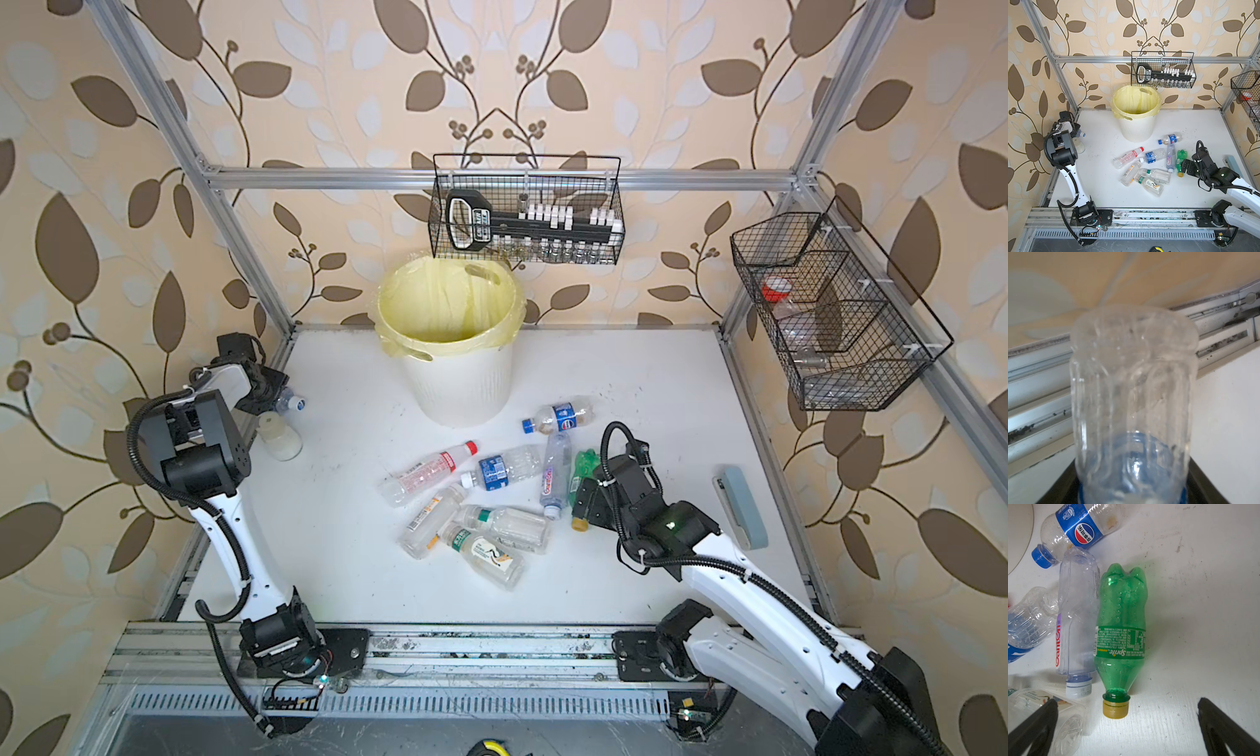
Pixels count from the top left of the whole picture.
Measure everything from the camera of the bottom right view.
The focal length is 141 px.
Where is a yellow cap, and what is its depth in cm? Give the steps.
Position in the image: (1116, 709)
Edge pixels: (1103, 708), (1128, 710)
Apparent span = √((1128 - 1103)² + (710 - 708)²) = 25 px
Physical span ≈ 2.8 cm
Depth = focal length · physical span / apparent span = 141 · 2.8 / 25 = 15.8 cm
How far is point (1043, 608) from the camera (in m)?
0.193
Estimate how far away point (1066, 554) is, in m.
0.189
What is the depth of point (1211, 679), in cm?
16.7
